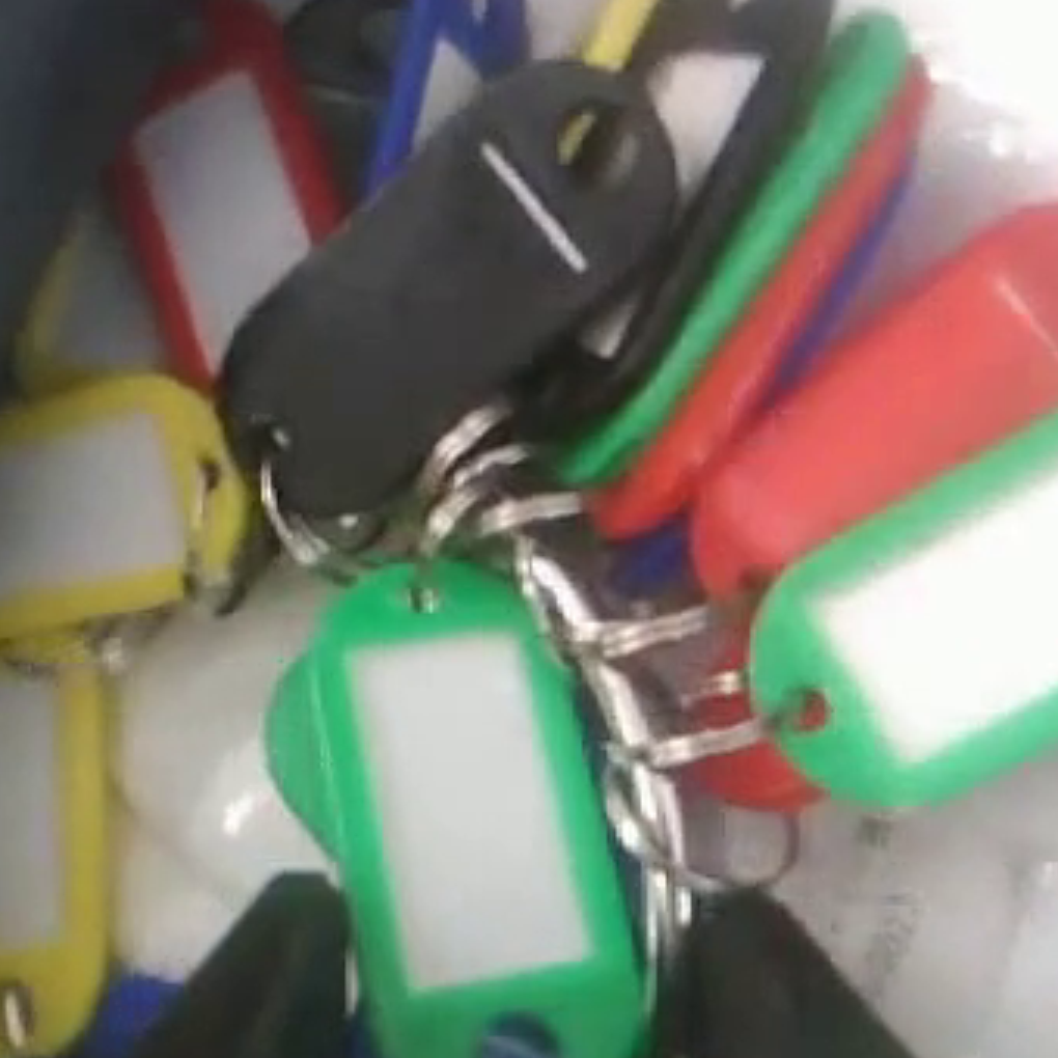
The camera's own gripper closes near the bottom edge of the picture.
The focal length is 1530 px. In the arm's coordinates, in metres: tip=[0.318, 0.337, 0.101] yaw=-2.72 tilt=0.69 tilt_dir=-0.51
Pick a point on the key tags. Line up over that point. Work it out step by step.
Key tags: pixel (564, 539)
Spot straight below the gripper: (522, 1002)
Offset right in the image ≈ 0.000 m
Offset up in the image ≈ 0.038 m
Image right, in the arm's axes = (cos(yaw), sin(yaw)) = (cos(-2.72), sin(-2.72)) = (-0.912, -0.409)
Image up, in the arm's axes = (-sin(yaw), cos(yaw)) = (0.409, -0.912)
Move = offset right × image right + offset up × image up = 0.000 × (-0.912, -0.409) + 0.038 × (0.409, -0.912) = (0.016, -0.035) m
Target = tip + move = (0.318, 0.337) + (0.016, -0.035) = (0.334, 0.302) m
Length of the move = √(0.016² + (-0.035)²) = 0.038 m
Lined up before moving (within 0.02 m)? 0.038 ≥ 0.02, so no
